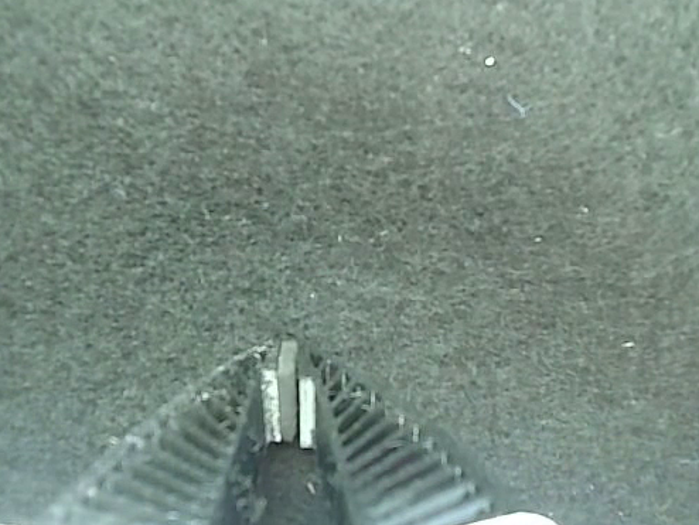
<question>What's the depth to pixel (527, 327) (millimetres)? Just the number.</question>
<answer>135</answer>
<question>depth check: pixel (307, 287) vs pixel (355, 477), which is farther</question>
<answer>pixel (307, 287)</answer>
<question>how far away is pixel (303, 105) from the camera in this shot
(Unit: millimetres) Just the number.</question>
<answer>121</answer>
